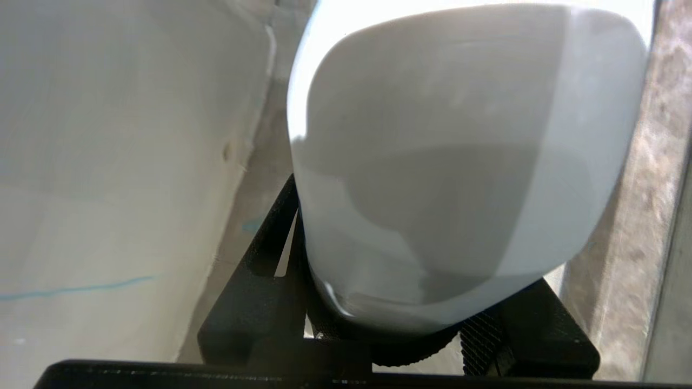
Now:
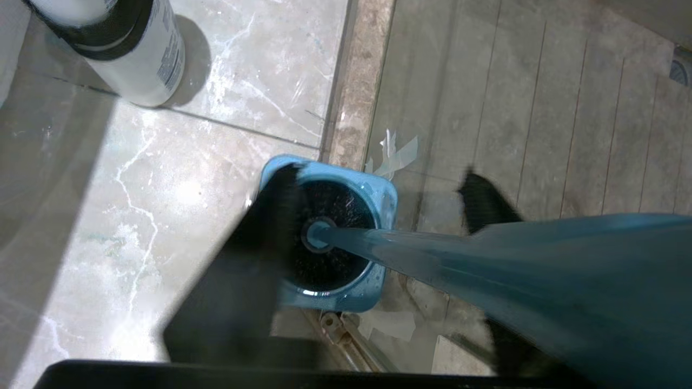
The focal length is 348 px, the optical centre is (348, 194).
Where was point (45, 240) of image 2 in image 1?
out of view
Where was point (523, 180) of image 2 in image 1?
out of view
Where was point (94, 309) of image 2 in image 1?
out of view
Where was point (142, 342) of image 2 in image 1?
out of view
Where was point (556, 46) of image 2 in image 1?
out of view
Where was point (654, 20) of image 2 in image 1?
out of view
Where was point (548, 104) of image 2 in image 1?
out of view
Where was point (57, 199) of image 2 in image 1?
out of view
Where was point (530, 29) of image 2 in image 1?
out of view
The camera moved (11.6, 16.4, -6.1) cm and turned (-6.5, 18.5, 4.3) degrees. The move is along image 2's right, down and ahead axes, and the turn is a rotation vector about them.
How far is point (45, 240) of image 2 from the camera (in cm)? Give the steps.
Same point in image 1: out of view, so can't triangulate
Depth ≈ 33.6 cm
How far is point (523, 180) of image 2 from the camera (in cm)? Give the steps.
Same point in image 1: out of view, so can't triangulate
Depth ≈ 47.0 cm
